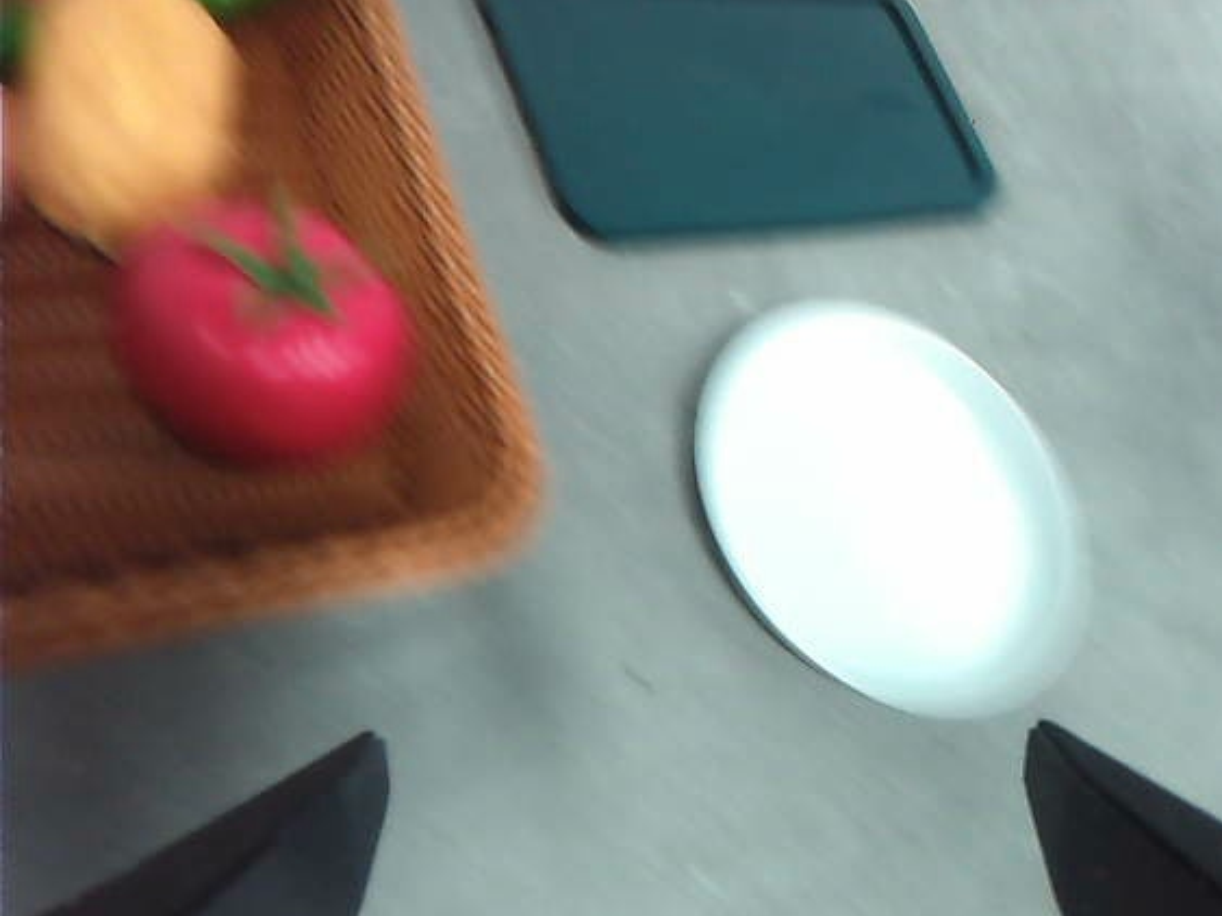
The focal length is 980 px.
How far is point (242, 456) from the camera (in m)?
0.300
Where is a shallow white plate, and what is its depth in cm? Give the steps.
Position in the image: (890, 506)
Endpoints: (728, 349), (1055, 676)
Size in the image = √((1055 − 728)² + (676 − 349)²) = 462 px
Real size ≈ 20.9 cm
Depth = focal length × real size ÷ size in the image = 980 × 20.9 ÷ 462 = 44.3 cm
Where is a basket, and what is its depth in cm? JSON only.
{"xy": [137, 539], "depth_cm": 31.4}
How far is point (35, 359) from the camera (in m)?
0.322
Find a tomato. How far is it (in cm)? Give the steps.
Position in the image: (263, 337)
Endpoints: (262, 207), (262, 461)
Size in the image = 461 − 207 = 254 px
Real size ≈ 7.7 cm
Depth = focal length × real size ÷ size in the image = 980 × 7.7 ÷ 254 = 29.7 cm
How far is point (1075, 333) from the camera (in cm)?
54.9
